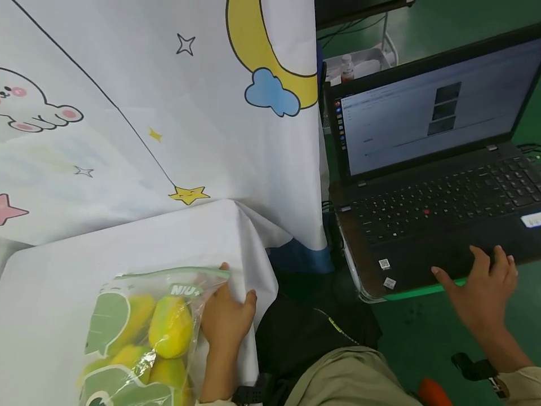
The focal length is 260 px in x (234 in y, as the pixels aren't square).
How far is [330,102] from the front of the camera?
16.75 inches

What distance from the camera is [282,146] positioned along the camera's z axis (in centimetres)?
43.9

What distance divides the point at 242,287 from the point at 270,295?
3.63 inches

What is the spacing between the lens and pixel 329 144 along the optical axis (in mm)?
517

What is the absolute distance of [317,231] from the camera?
2.097 feet

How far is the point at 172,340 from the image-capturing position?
0.418 metres

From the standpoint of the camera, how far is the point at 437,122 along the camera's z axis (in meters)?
0.476

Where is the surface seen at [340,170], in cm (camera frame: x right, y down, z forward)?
(14.8, -7.5, 55.2)

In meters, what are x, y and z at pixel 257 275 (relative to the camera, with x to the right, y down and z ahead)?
(-0.026, 0.173, 0.571)

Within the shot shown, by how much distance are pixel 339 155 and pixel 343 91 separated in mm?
143

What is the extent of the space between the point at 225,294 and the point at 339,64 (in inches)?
45.49

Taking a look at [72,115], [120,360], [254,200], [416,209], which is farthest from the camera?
[254,200]

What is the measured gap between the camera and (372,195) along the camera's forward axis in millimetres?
549

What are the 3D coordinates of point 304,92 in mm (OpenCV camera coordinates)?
(44, -158, 338)

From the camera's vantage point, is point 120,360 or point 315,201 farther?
point 315,201

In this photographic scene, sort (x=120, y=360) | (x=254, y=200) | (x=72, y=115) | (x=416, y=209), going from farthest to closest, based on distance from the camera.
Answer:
(x=254, y=200) → (x=416, y=209) → (x=72, y=115) → (x=120, y=360)

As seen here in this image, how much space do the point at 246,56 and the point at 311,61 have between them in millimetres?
92

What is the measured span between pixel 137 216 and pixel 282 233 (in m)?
0.367

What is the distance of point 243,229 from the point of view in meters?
0.588

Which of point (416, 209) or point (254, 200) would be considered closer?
point (416, 209)

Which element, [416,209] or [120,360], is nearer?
[120,360]

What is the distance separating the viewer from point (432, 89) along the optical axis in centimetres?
42.5

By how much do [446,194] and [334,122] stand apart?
28.4 centimetres
